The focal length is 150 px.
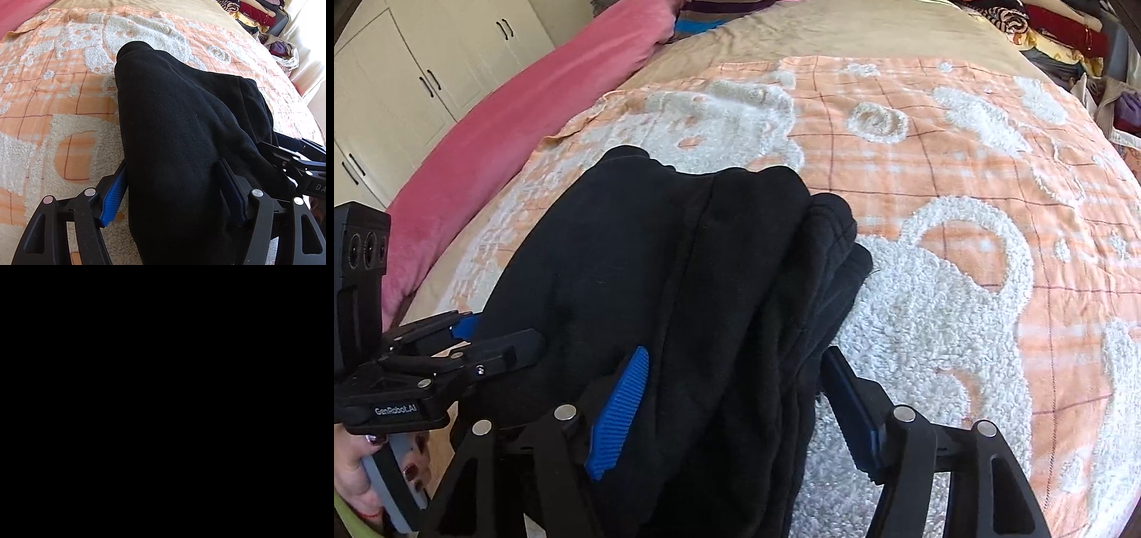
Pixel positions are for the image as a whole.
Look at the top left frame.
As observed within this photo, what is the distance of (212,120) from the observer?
0.12m

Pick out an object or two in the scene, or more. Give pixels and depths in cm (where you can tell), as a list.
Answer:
- black garment (184, 140): 10.8 cm
- pink blanket (14, 8)
- orange-and-white towel (35, 115)

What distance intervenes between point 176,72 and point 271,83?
34.2 centimetres

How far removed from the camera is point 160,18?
0.34 meters

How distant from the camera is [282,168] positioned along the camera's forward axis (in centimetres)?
11.7

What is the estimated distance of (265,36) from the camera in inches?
41.56

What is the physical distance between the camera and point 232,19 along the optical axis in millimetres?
634

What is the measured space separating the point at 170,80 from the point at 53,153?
0.470ft

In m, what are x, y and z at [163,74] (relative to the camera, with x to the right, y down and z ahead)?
(0.001, -0.053, 0.134)

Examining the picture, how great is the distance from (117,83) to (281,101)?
391 millimetres

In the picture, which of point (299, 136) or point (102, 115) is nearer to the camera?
point (102, 115)

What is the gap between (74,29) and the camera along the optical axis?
0.789 feet

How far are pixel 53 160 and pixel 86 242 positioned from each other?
0.410 feet

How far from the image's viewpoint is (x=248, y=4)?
3.114 ft

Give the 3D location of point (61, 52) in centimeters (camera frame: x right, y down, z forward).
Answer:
(-18.4, -13.9, 20.3)

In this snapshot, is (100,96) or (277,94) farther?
(277,94)

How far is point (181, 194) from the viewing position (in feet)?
0.30

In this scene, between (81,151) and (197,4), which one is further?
(197,4)
